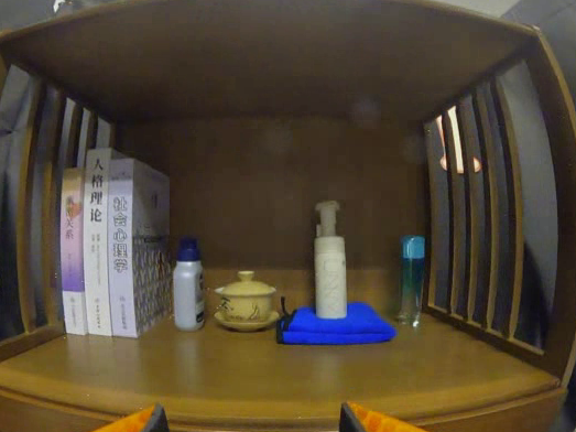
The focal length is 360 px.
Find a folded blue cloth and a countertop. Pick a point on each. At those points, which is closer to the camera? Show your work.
Folded blue cloth: pixel (337, 326), depth ≈ 41.1 cm
Countertop: pixel (262, 376), depth ≈ 31.8 cm
Compare the depths: 31.8 < 41.1
Answer: countertop
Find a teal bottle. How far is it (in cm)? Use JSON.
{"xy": [410, 277], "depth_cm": 46.5}
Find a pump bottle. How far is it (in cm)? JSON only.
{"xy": [329, 263], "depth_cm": 47.7}
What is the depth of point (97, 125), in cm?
48.3
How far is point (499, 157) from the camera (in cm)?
33.6
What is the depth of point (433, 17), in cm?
21.7
